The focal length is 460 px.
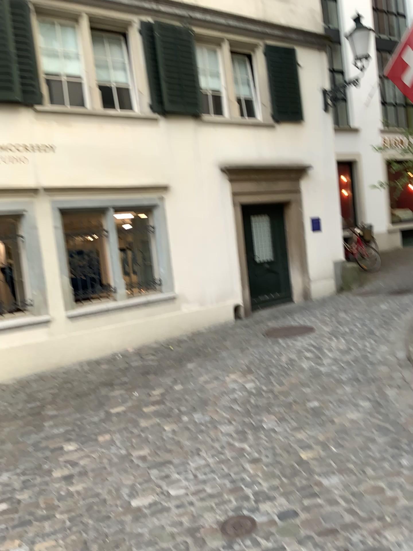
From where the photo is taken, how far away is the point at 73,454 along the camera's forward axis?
3441mm

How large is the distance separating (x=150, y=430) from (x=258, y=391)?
1.10 meters

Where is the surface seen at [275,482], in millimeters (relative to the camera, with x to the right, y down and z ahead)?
(399, 1222, 2699)

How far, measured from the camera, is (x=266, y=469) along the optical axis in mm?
2854

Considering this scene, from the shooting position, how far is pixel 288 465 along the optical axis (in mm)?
2875

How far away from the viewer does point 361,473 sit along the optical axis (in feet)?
8.89

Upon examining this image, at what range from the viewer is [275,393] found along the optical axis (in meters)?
4.15

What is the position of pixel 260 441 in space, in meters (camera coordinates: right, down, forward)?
(0.37, 1.18, 3.25)

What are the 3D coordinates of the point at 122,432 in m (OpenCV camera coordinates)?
(-0.69, 1.29, 3.74)

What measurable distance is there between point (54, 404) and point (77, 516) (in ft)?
7.17

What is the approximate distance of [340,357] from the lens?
4.95m

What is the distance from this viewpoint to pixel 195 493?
2684mm

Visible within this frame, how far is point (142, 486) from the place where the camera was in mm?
2842

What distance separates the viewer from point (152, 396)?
453cm
